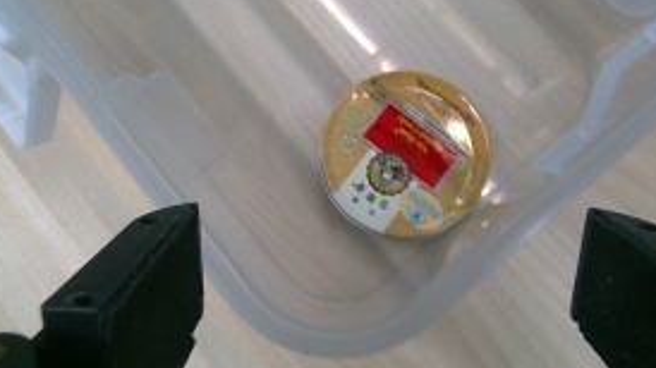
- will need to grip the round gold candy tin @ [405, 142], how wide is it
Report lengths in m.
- 0.07 meters
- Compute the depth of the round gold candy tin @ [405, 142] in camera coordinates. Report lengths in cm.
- 21 centimeters
